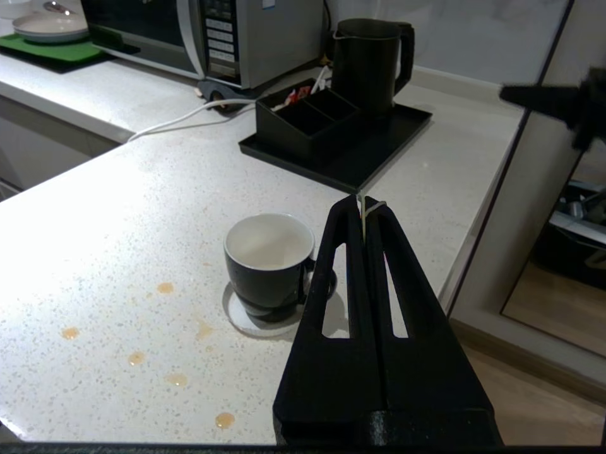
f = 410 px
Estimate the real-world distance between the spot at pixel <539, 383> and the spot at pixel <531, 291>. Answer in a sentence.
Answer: They're about 47.5cm apart.
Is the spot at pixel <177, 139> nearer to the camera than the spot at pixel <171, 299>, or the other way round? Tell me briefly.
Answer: Closer: the spot at pixel <171, 299>
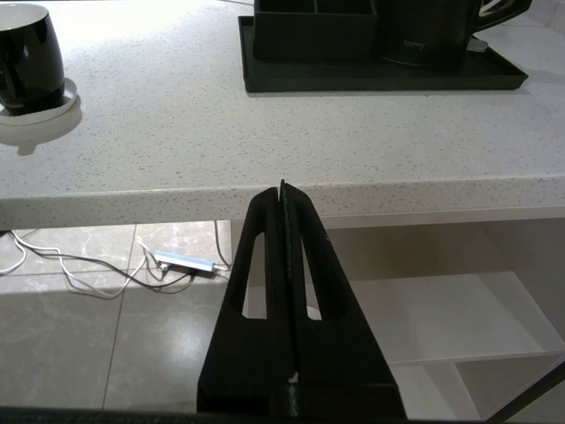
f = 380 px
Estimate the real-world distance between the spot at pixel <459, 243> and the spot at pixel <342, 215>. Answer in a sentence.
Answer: They're about 50.7cm apart.
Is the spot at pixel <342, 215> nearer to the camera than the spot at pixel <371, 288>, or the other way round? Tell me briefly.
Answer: Closer: the spot at pixel <342, 215>
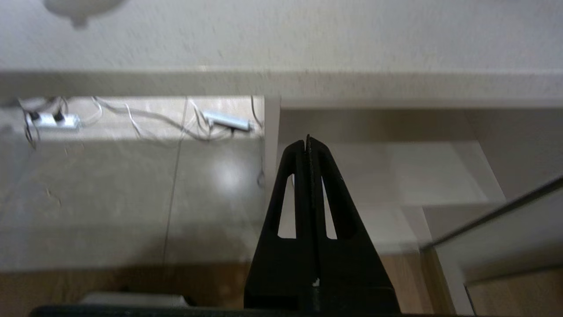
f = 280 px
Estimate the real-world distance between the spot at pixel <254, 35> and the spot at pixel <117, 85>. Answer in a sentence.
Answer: They're about 14.5cm apart.
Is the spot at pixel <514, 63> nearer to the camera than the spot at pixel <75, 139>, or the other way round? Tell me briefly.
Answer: Closer: the spot at pixel <514, 63>
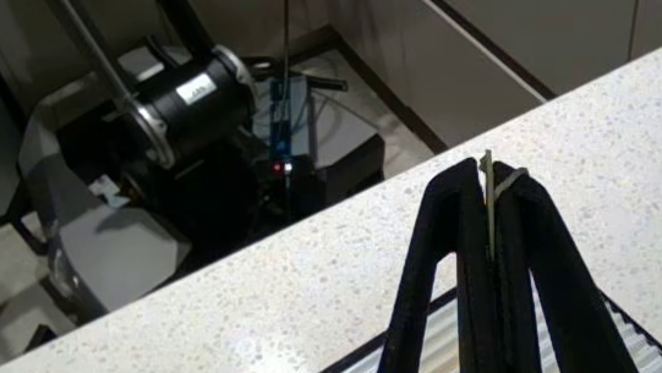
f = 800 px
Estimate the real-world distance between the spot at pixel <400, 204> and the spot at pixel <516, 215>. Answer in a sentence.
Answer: They're about 37.9cm apart.
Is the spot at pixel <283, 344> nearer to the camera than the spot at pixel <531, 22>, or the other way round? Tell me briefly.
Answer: Closer: the spot at pixel <283, 344>
